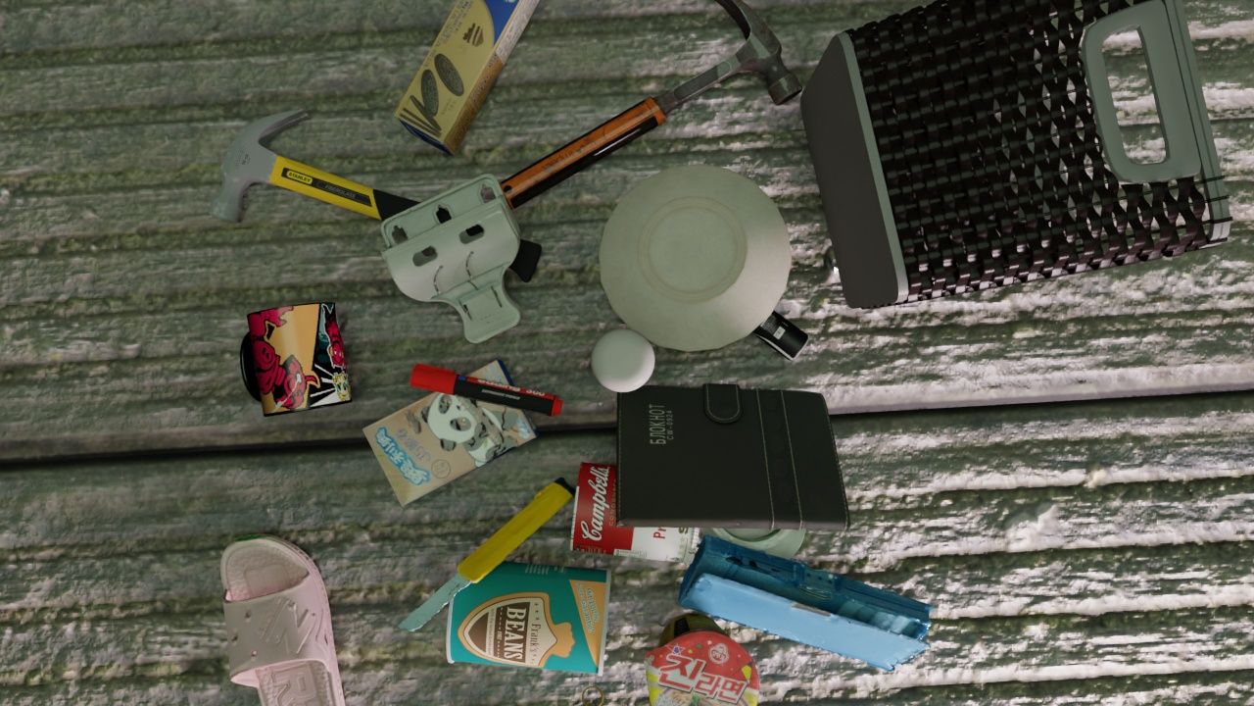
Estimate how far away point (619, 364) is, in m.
0.770
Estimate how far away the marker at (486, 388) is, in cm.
86.3
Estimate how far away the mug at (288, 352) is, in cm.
87.4
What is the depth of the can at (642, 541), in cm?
86.7
